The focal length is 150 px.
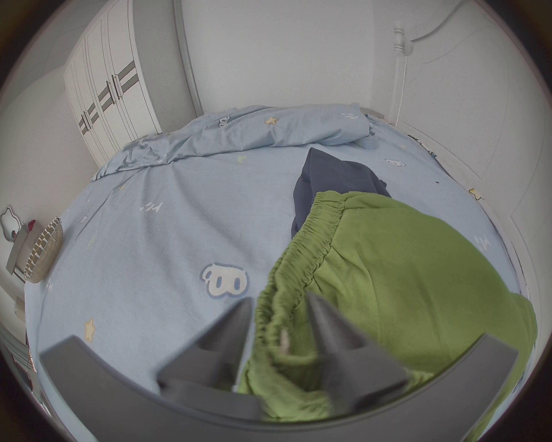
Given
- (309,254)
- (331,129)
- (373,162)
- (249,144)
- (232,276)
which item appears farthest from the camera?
(249,144)

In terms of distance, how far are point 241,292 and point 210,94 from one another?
5.326 ft

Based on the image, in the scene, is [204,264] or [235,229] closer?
[204,264]

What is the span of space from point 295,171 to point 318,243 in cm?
19.1

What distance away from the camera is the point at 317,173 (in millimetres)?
180

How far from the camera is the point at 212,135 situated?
0.38 m

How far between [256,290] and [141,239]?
204 millimetres

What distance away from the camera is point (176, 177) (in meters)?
0.31

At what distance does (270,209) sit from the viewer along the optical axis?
0.666 ft

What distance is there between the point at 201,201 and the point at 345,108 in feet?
1.73

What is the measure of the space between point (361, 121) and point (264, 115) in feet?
0.91

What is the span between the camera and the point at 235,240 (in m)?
0.17

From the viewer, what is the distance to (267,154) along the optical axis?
0.33m

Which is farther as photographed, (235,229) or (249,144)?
(249,144)

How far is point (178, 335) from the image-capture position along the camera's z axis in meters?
0.10

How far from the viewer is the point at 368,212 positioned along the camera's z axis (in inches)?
4.93

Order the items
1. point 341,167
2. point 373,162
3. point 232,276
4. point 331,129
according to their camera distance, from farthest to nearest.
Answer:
point 331,129 > point 373,162 > point 341,167 > point 232,276

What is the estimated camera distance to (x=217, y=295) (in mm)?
130

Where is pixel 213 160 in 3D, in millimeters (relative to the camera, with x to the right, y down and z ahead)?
(-158, -153, 347)

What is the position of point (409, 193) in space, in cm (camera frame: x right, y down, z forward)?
(23.3, -4.8, 20.3)

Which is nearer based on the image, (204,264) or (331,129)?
(204,264)

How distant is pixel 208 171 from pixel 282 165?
0.16 metres

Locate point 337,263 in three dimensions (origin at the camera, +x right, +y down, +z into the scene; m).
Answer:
(0.045, 0.031, 0.101)
